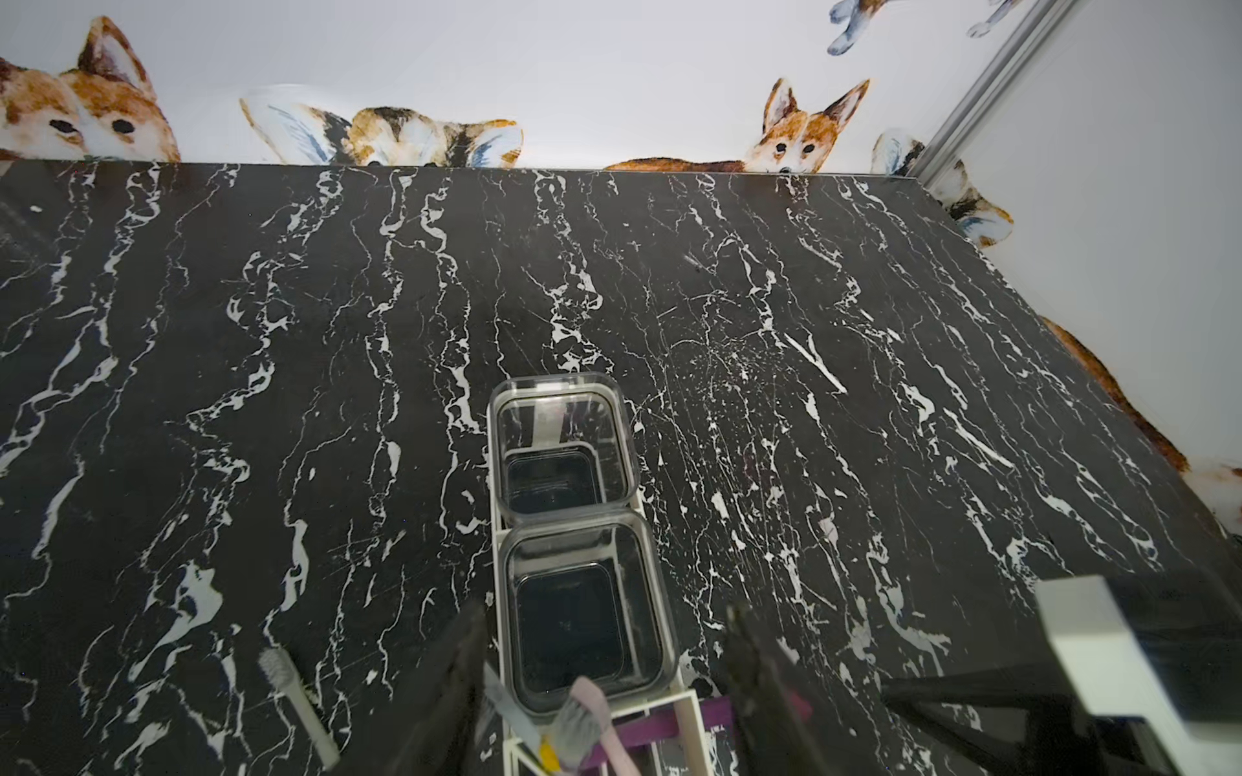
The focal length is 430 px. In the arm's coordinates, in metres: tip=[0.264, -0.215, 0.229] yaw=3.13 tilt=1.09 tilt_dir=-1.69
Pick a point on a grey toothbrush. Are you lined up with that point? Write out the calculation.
Grey toothbrush: pixel (273, 658)
Spot straight below the gripper: (538, 677)
Error right in the picture ≈ -0.148 m
Error up in the picture ≈ 0.007 m
Picture right, in the arm's axes = (cos(yaw), sin(yaw)) = (cos(3.13), sin(3.13)) = (-1.000, 0.012)
Picture up, in the arm's axes = (-sin(yaw), cos(yaw)) = (-0.012, -1.000)
Move = error right · picture right + error up · picture up = -0.148 · (-1.000, 0.012) + 0.007 · (-0.012, -1.000) = (0.148, -0.009) m
New position = tip + move = (0.264, -0.215) + (0.148, -0.009) = (0.412, -0.224) m
Length of the move = √(0.148² + (-0.009)²) = 0.148 m
Lined up (within 0.02 m)? 0.148 ≥ 0.02, so no
